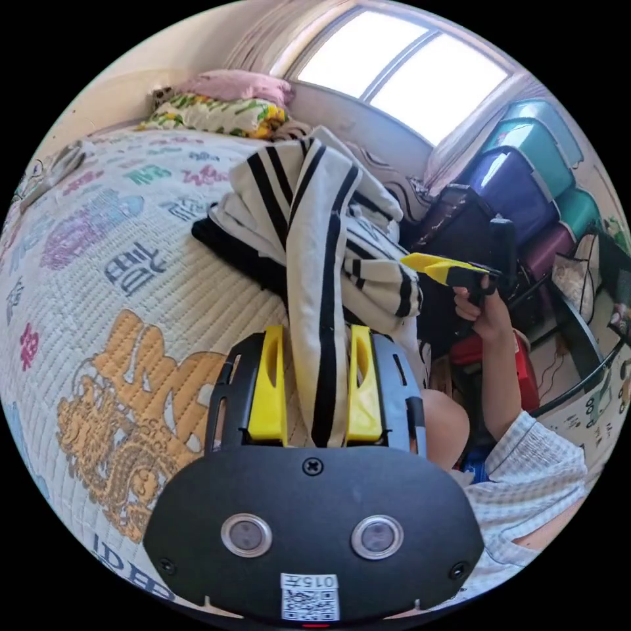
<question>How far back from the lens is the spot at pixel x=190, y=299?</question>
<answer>15.6 centimetres.</answer>
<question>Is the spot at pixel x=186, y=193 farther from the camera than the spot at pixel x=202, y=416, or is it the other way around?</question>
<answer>The spot at pixel x=186, y=193.</answer>
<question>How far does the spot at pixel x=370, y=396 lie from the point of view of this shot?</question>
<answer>7.4 centimetres.</answer>
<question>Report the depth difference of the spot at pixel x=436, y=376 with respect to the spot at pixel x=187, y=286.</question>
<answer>59.4 centimetres.</answer>
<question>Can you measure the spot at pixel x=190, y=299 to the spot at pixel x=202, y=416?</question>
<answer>11.0 centimetres.</answer>
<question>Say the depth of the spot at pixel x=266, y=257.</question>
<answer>19.2 centimetres.</answer>
